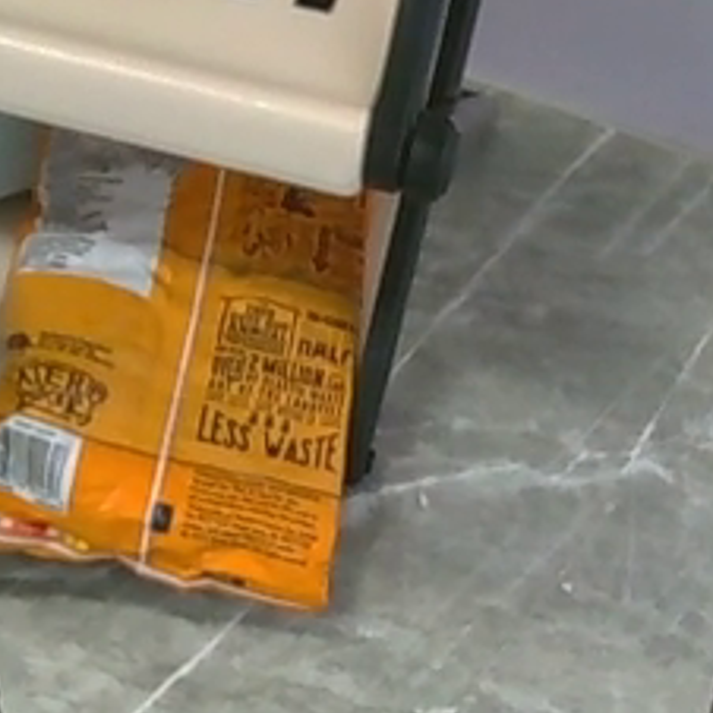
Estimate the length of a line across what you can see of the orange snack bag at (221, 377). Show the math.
Physical size: about 14.6 cm
Edge pixels: (4, 336), (348, 402)
Size in the image = sqrt((348 - 4)^2 + (402 - 336)^2) = 350 px
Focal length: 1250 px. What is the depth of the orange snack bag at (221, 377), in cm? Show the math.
Distance = focal length * physical size / size in the image = 1250 * 14.6 / 350 = 52.1 cm
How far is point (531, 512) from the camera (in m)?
0.579
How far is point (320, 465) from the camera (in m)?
0.528
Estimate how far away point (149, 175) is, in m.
0.553
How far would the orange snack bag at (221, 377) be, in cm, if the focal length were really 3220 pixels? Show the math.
Distance = focal length * physical size / size in the image = 3220 * 14.6 / 350 = 134.3 cm
